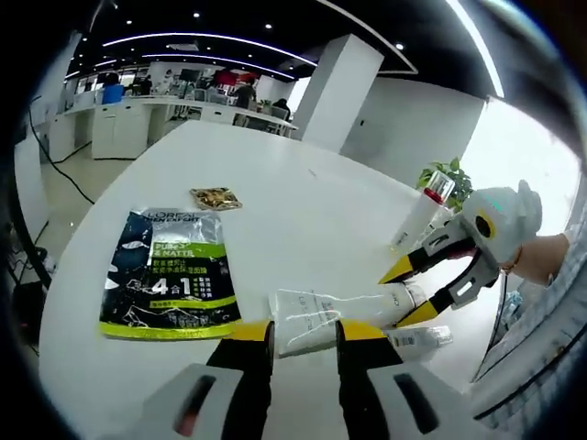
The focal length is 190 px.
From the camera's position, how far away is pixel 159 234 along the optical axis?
0.506ft

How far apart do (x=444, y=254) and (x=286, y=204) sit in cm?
23.9

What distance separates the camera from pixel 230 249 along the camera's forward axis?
184 mm

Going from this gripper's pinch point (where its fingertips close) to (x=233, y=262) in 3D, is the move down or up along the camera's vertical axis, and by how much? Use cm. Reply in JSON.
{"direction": "up", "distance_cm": 2.0}

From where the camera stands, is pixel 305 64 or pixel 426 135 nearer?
pixel 426 135

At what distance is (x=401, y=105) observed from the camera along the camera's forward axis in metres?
2.378

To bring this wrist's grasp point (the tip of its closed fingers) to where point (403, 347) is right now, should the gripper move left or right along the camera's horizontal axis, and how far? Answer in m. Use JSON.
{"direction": "right", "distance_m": 0.100}

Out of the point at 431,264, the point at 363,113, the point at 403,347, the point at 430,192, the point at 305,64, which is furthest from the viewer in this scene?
the point at 305,64

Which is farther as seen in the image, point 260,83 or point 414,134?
point 260,83

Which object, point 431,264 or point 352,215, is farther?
point 352,215

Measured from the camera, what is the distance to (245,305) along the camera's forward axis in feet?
0.463

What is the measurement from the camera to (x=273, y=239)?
0.738 ft

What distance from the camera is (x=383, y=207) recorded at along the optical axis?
1.742 feet

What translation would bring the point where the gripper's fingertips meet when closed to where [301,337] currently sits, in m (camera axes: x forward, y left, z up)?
(0.007, -0.002, -0.031)

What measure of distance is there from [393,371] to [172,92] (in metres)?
5.135

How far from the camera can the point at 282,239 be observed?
0.759 feet

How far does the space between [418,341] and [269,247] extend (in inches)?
7.67

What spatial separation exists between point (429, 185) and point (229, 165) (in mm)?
378

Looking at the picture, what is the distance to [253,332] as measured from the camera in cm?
8.5

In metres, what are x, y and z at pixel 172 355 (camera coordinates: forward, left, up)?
(0.084, 0.083, -0.080)

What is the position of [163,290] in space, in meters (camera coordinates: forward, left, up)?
(0.116, 0.107, -0.046)

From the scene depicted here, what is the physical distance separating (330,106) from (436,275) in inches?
109.34

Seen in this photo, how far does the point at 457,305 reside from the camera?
14.1 cm

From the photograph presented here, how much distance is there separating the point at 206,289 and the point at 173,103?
2558 mm

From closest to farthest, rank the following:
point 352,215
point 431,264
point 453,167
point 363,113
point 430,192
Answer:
1. point 431,264
2. point 430,192
3. point 352,215
4. point 453,167
5. point 363,113

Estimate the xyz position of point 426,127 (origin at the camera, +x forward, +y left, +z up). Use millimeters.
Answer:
(2070, -1783, 1486)

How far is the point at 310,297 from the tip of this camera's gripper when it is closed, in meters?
0.045
